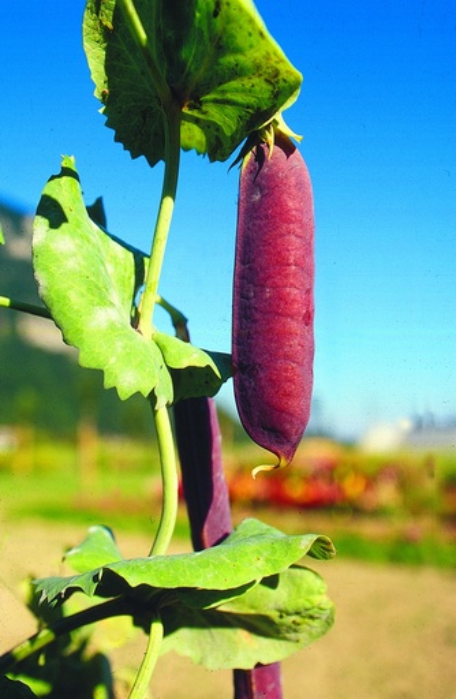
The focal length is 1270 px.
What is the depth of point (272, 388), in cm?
31.5
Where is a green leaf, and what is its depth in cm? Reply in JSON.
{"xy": [200, 565], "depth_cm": 30.4}
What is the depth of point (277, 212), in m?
0.32
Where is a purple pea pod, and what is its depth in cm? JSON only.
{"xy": [273, 298], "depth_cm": 31.3}
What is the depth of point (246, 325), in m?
0.32
